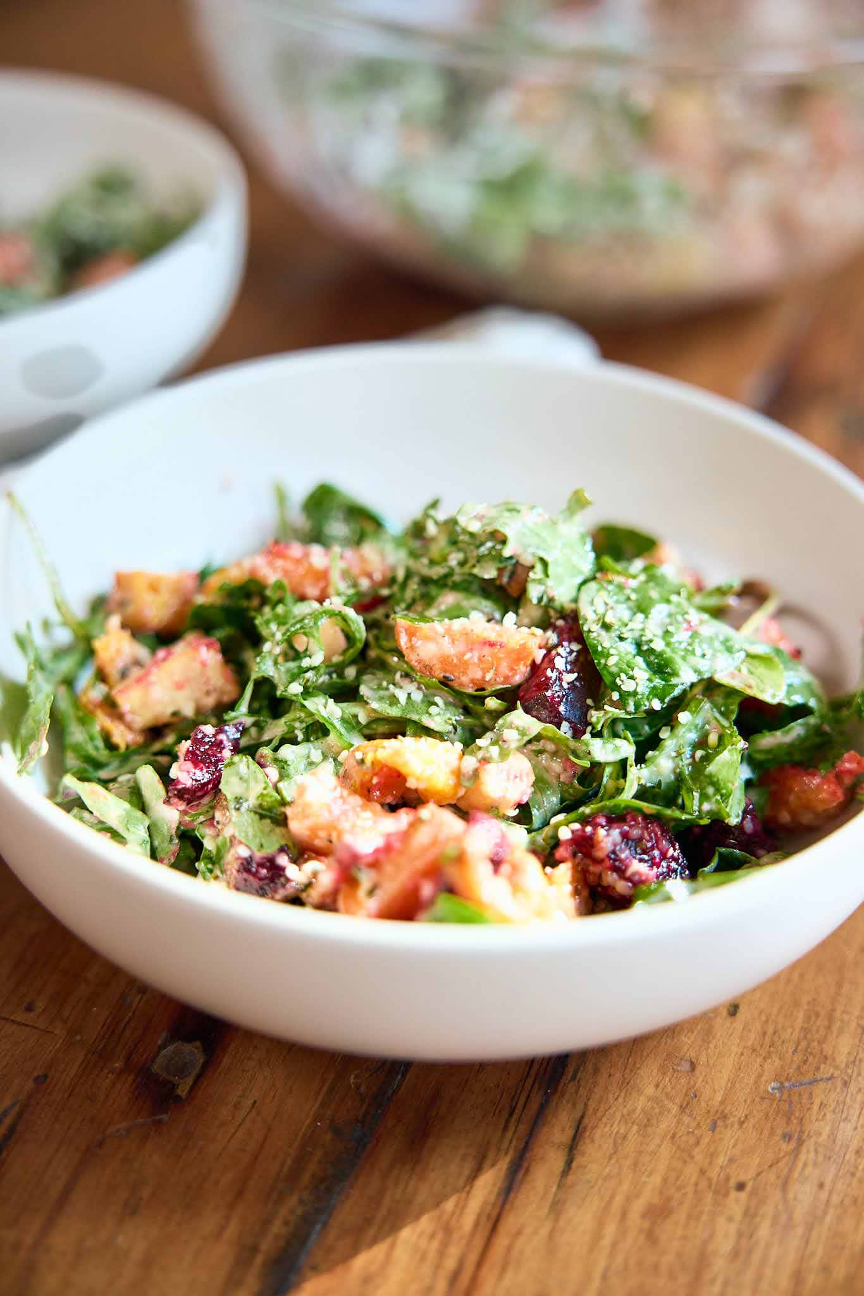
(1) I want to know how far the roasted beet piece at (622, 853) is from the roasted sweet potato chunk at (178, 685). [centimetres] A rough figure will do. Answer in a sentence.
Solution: The estimated distance from the roasted sweet potato chunk at (178, 685) to the roasted beet piece at (622, 853) is 12 cm.
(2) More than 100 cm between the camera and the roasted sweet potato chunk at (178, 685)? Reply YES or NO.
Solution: NO.
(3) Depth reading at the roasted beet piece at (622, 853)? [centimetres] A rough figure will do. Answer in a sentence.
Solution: From where the picture was taken, the roasted beet piece at (622, 853) is about 38 cm away.
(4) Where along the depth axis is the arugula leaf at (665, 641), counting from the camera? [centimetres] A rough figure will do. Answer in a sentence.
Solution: Looking through the camera, the arugula leaf at (665, 641) is about 41 cm away.
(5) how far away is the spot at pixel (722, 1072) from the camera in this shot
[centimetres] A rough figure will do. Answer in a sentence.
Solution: The estimated depth of the spot at pixel (722, 1072) from the camera is 39 cm.
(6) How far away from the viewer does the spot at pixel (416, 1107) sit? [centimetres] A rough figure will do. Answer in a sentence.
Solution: The camera is separated from the spot at pixel (416, 1107) by 38 cm.
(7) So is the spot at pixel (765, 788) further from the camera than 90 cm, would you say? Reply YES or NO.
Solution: NO.
